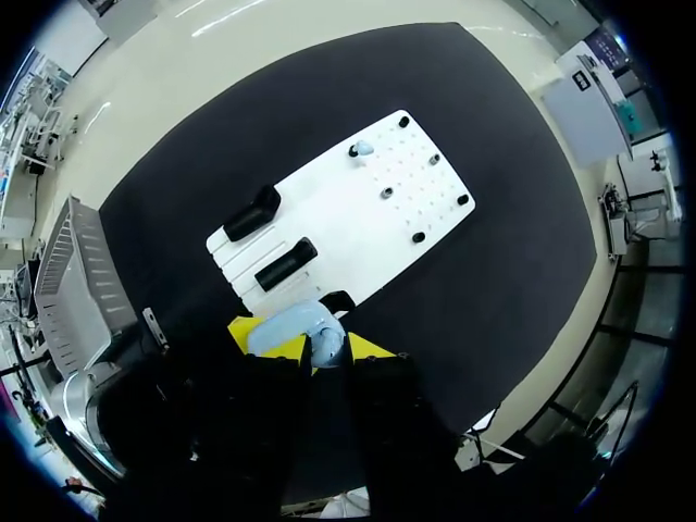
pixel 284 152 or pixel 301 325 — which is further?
pixel 284 152

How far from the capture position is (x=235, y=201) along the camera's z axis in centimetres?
24.3

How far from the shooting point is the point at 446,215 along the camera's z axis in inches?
9.81

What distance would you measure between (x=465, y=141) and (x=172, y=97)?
0.469 metres

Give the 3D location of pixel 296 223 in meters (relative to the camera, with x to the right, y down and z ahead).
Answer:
(-0.041, -0.032, 0.239)

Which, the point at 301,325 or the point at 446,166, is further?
the point at 446,166

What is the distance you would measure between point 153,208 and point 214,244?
12.3 cm

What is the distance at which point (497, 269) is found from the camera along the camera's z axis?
259 millimetres

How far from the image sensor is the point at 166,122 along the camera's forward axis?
240 millimetres

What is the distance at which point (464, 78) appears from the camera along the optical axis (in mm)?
263

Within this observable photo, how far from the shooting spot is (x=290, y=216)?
239 millimetres

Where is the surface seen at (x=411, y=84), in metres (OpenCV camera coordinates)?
(0.113, -0.251, 0.258)

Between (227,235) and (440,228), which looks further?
(440,228)

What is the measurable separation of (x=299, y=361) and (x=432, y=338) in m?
0.223

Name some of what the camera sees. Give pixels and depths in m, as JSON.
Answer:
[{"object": "case", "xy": [285, 323], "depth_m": 0.105}, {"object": "earbud", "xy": [326, 347], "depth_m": 0.107}]

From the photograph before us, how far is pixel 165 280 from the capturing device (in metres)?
0.236

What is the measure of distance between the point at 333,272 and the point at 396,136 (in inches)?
7.05

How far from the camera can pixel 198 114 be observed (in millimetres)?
243
